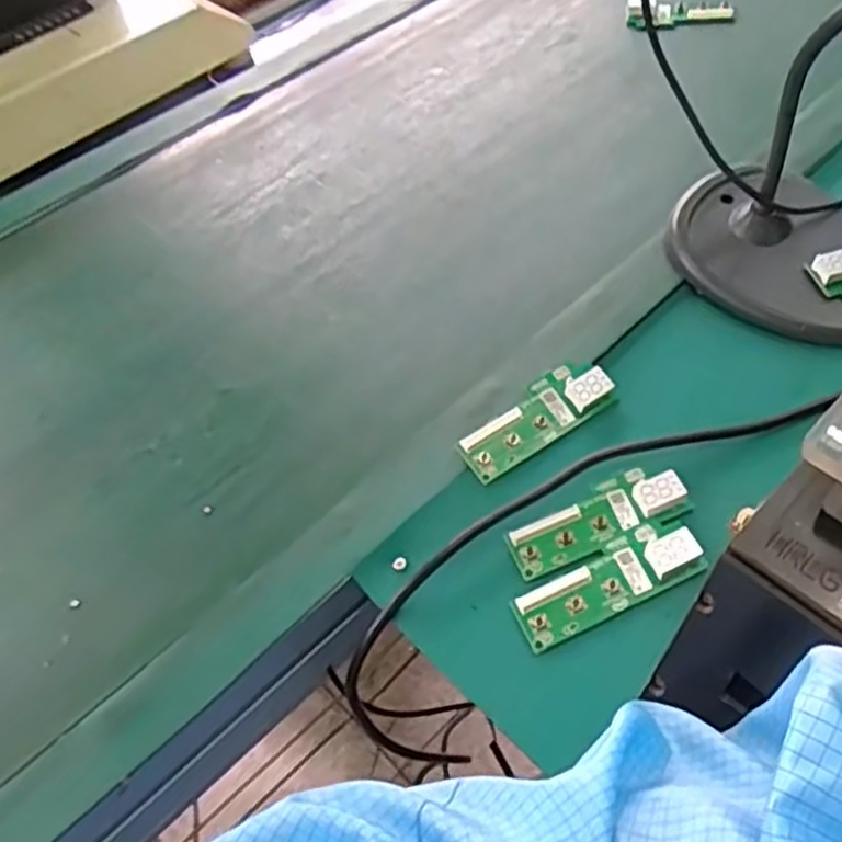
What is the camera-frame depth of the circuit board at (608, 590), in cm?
41.9
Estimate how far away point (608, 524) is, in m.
0.435
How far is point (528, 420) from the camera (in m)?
0.474
